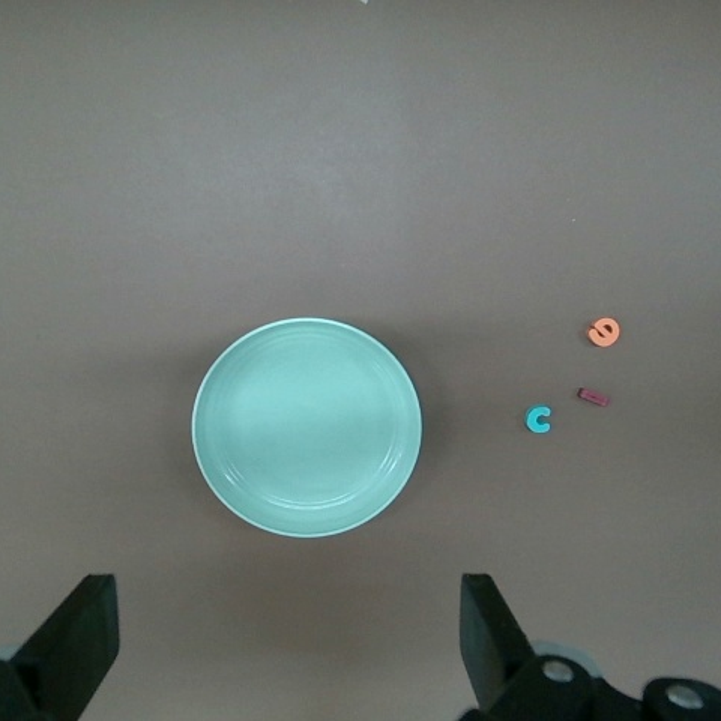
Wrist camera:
- Is the green plate seen at 308,427 within 1.1 cm of the gripper's line of approach? True or false?
= false
- Still short of the green plate seen at 308,427 after the jaws advance 80 cm straight ahead? True or false?
= false
